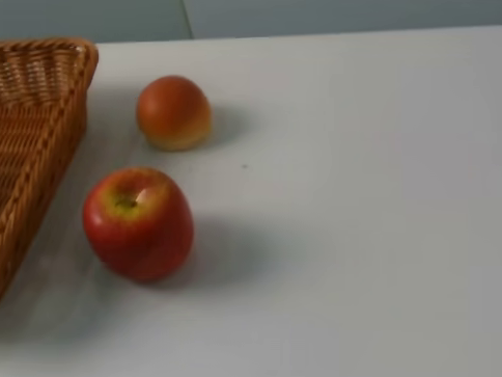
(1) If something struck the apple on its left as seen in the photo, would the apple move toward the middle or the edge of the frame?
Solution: the middle
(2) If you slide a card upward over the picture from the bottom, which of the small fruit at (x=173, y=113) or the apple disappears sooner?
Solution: the apple
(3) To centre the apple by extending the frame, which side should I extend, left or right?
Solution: left
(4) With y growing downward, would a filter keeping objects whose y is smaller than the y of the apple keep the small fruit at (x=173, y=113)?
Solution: yes
